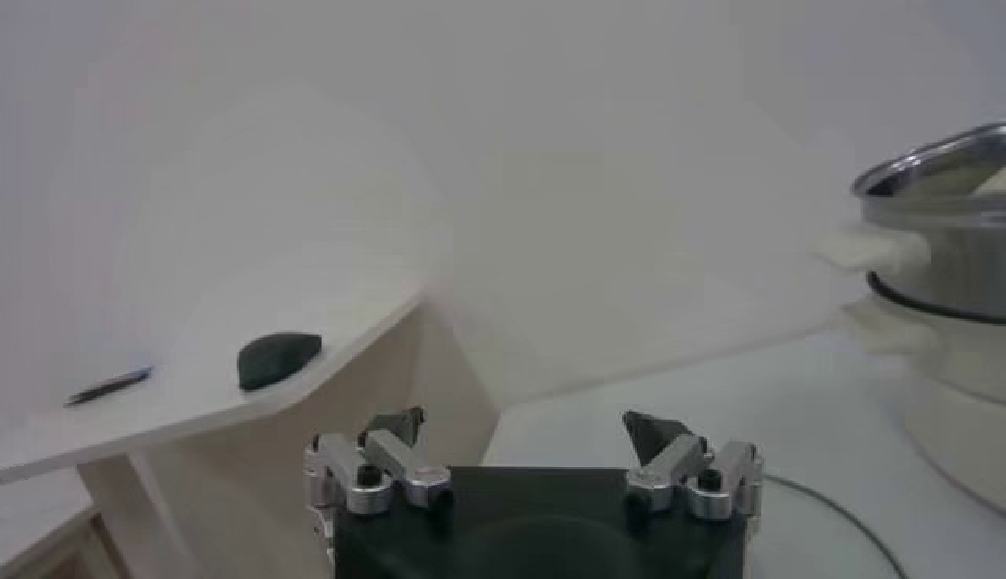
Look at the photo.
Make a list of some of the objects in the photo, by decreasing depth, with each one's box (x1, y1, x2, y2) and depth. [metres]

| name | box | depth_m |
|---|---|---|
| black pen | [64, 367, 154, 406] | 0.849 |
| dark green computer mouse | [237, 332, 322, 390] | 0.484 |
| white electric steamer pot | [819, 124, 1006, 510] | 0.298 |

